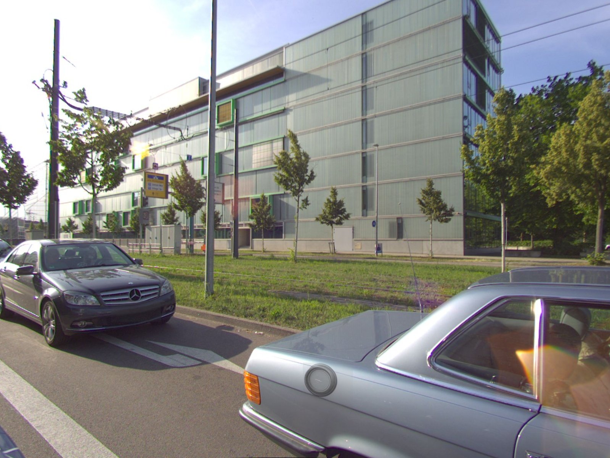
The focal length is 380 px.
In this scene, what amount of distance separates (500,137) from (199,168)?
51.7 m

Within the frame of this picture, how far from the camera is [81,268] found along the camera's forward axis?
661 cm

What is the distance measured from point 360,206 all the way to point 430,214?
11.2 meters

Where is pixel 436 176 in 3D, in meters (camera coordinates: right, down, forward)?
(12.59, -4.96, 37.50)

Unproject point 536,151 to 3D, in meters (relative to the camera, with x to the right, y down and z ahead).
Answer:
(7.97, -2.60, 13.63)

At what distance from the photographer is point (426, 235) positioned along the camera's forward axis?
38.0 meters

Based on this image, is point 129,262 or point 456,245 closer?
point 129,262

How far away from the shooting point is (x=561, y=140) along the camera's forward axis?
25853 mm

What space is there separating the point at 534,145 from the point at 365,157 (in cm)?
2867

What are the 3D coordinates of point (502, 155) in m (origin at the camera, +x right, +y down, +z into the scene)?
(7.42, -2.71, 14.85)

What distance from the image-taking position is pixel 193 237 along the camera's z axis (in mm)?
39173

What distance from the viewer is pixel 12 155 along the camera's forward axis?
730 inches

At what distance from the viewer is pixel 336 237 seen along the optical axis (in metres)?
44.1

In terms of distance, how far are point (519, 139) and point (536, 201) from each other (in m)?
27.6

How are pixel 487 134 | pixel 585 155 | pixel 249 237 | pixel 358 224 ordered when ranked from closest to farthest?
1. pixel 487 134
2. pixel 585 155
3. pixel 358 224
4. pixel 249 237

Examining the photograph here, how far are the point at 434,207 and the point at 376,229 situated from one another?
6.10m

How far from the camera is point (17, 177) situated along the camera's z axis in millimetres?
18393

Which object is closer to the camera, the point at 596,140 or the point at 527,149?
the point at 527,149

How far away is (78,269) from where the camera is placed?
6.63 m

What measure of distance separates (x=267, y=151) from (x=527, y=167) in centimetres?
4058

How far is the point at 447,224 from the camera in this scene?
36728mm

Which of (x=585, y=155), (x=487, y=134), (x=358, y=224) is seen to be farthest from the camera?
(x=358, y=224)

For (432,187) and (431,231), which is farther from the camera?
(431,231)
